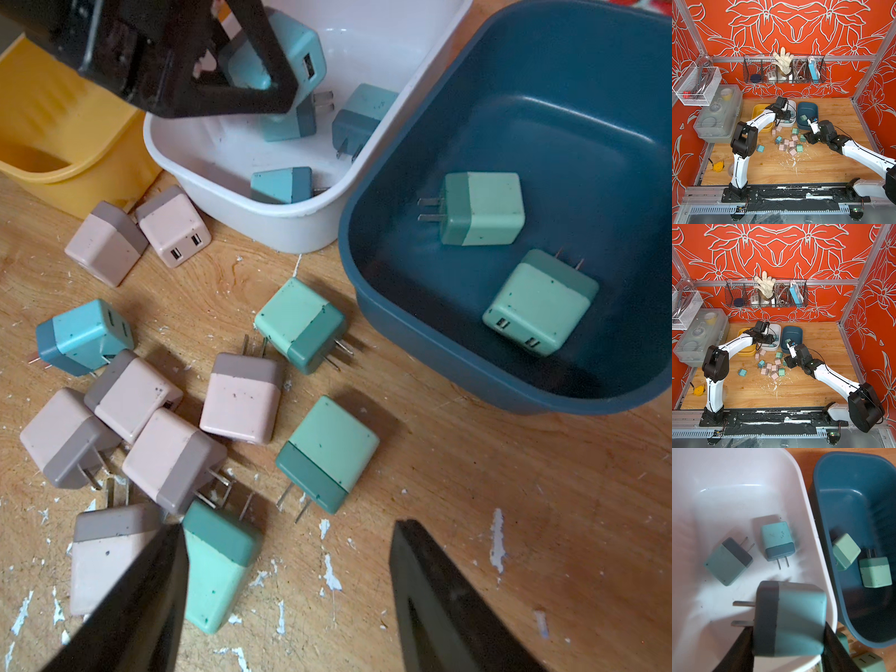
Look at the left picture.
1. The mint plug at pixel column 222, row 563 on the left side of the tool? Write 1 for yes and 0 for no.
1
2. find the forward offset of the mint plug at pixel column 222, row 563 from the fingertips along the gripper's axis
5.7 centimeters
